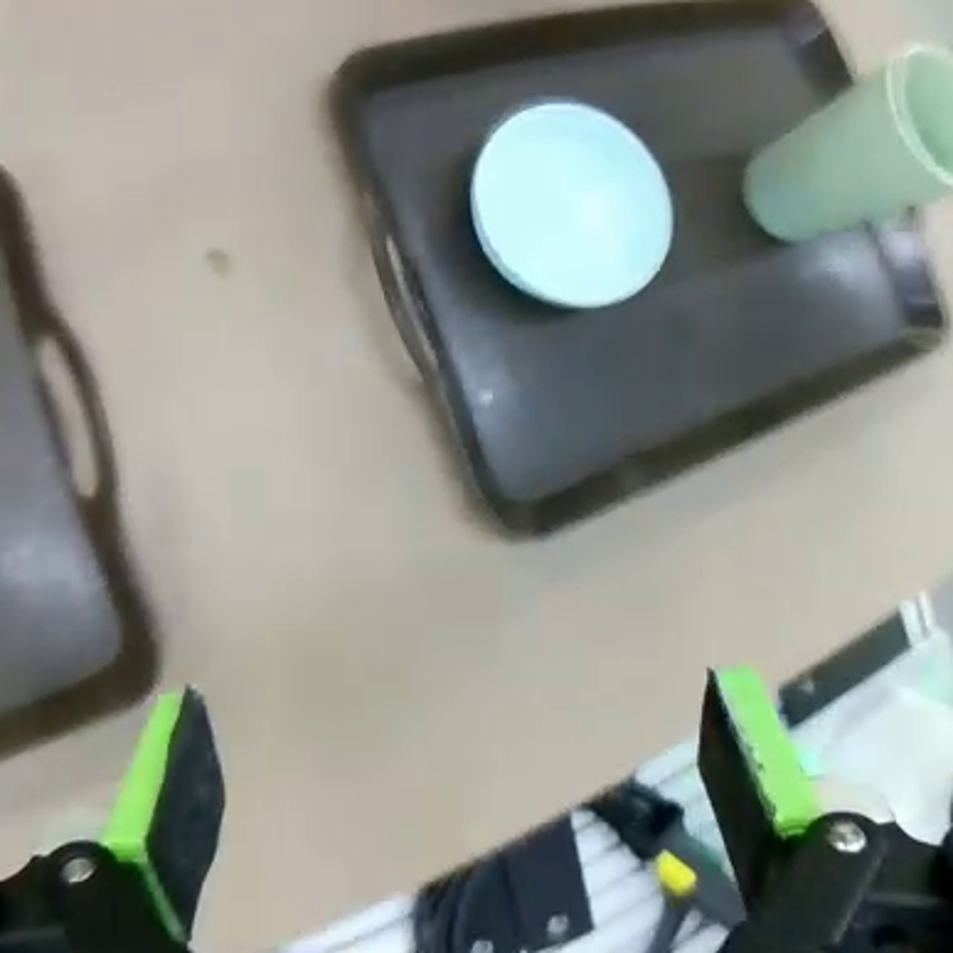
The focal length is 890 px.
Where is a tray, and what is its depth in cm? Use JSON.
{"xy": [572, 410], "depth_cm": 51.6}
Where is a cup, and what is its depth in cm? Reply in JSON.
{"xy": [877, 156], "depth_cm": 44.7}
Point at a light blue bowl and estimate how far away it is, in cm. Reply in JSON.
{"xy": [572, 205], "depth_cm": 47.1}
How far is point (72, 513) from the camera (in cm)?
41.1
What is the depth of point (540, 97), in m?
0.530
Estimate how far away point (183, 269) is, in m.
0.446
